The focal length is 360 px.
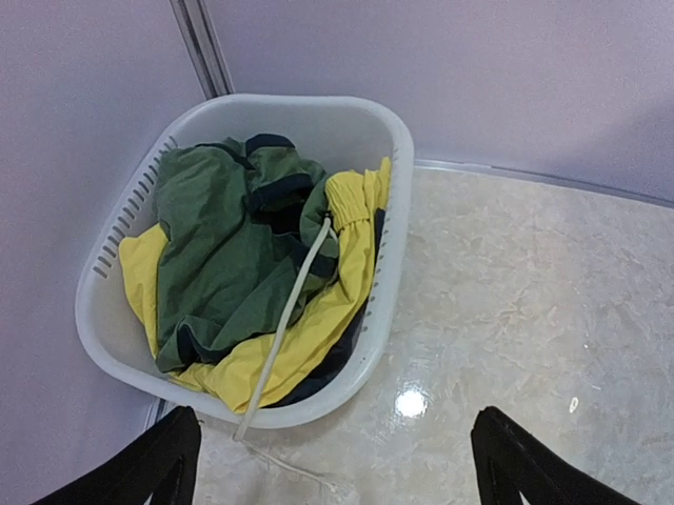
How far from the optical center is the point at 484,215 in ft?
1.511

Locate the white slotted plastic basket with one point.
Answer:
(300, 102)

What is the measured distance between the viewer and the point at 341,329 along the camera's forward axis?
0.894 ft

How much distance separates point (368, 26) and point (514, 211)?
0.313m

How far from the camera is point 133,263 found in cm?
31.0

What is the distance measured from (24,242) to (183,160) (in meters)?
0.190

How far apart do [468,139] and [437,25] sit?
0.183 metres

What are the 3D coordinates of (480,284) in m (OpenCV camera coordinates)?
(0.177, 0.045, 0.409)

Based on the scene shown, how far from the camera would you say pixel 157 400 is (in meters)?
0.369

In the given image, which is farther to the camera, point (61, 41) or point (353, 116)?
point (353, 116)

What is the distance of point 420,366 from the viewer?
368mm

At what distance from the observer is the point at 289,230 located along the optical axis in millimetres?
366

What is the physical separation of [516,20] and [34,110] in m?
0.486

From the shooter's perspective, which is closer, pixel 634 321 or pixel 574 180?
pixel 634 321

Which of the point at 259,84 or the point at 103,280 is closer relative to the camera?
the point at 103,280

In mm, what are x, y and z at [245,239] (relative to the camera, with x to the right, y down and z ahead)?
(-90, -8, 355)

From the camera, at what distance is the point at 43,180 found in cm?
23.1

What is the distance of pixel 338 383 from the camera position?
228mm
